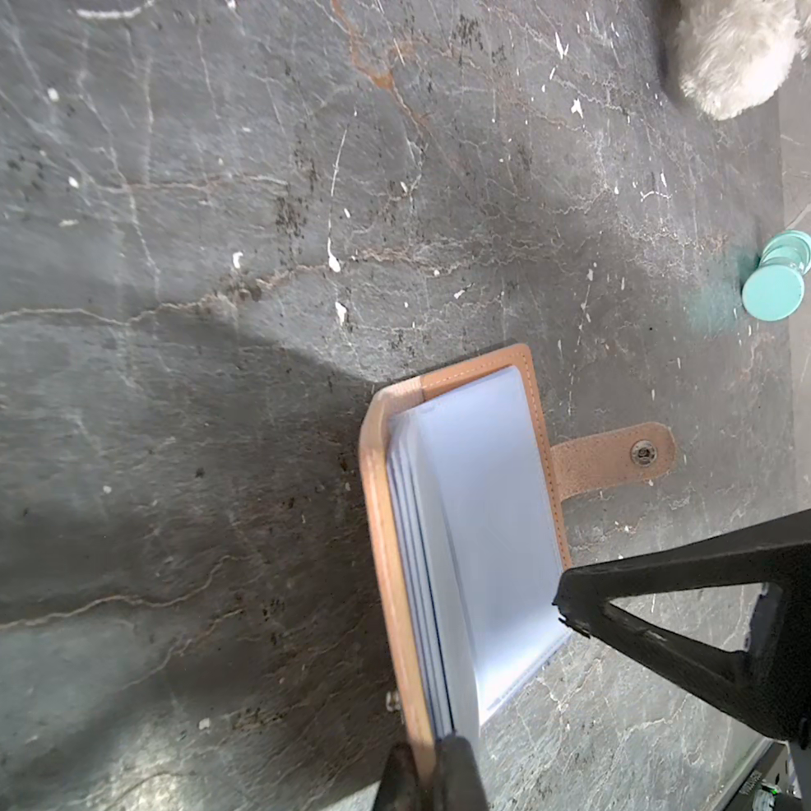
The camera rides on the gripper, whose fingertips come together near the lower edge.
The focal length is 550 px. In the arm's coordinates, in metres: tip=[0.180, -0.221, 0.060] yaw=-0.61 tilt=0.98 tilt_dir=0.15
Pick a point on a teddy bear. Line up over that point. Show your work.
Teddy bear: at (737, 46)
Where the gripper would land: (267, 727)
Error right in the picture ≈ 0.242 m
Error up in the picture ≈ 0.296 m
Picture right, in the arm's axes = (cos(yaw), sin(yaw)) = (cos(-0.61), sin(-0.61)) = (0.820, -0.573)
Picture up, in the arm's axes = (-sin(yaw), cos(yaw)) = (0.573, 0.820)
Move = error right * picture right + error up * picture up = 0.242 * (0.820, -0.573) + 0.296 * (0.573, 0.820) = (0.368, 0.104) m
New position = tip + move = (0.180, -0.221) + (0.368, 0.104) = (0.548, -0.117) m
Length of the move = sqrt(0.368^2 + 0.104^2) = 0.382 m
Lined up already (within 0.02 m)? 0.382 >= 0.02, so no
